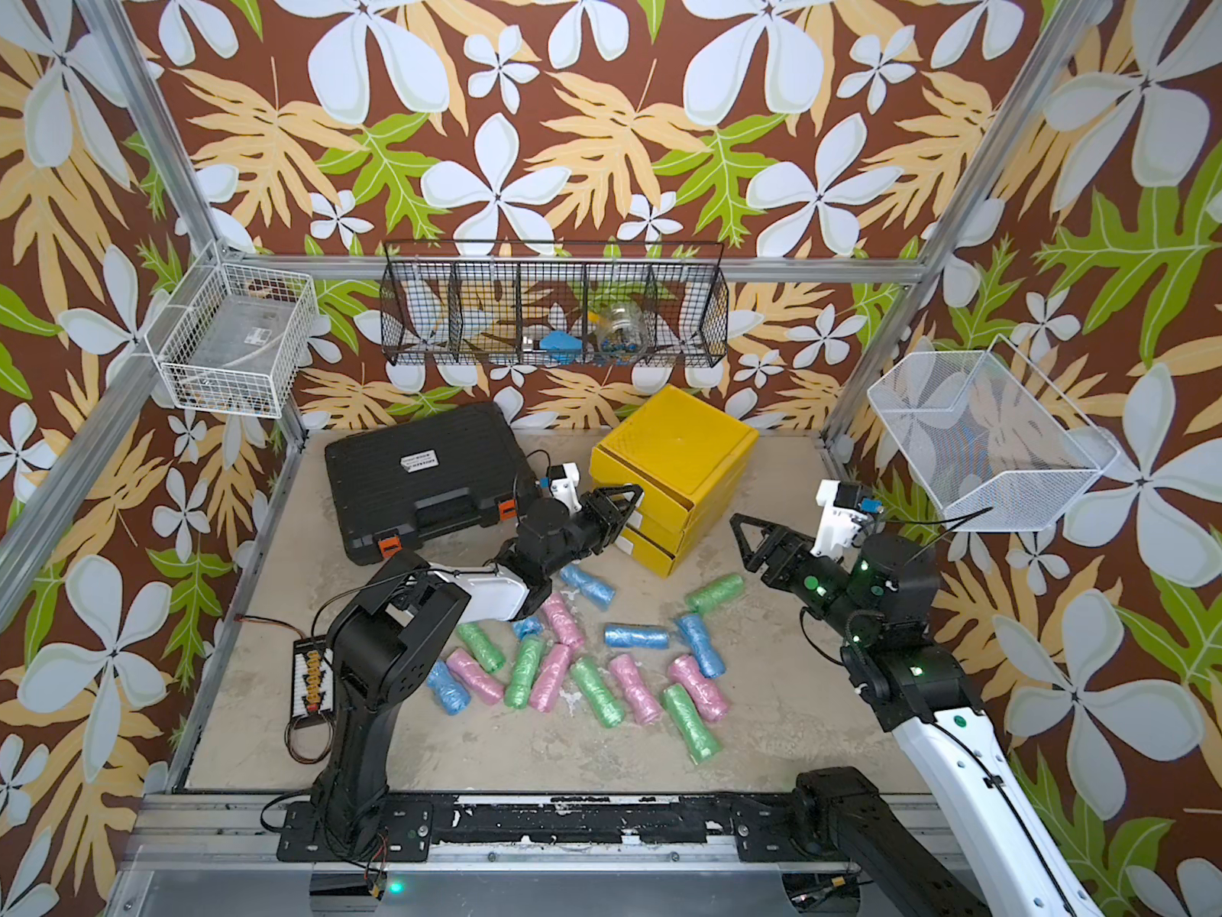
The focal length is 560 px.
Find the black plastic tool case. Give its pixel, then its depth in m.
(399, 487), 1.057 m
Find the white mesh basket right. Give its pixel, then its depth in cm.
(992, 442), 83.0 cm
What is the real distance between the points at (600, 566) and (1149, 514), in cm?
69.4
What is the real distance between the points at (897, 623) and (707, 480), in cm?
36.8
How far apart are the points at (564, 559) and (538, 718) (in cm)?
25.8
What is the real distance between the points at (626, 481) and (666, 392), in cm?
21.9
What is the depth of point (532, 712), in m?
0.86
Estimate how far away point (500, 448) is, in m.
1.11
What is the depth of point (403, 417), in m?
1.24
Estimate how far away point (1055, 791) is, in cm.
72.6
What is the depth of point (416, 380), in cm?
116.7
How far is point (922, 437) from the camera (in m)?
0.98
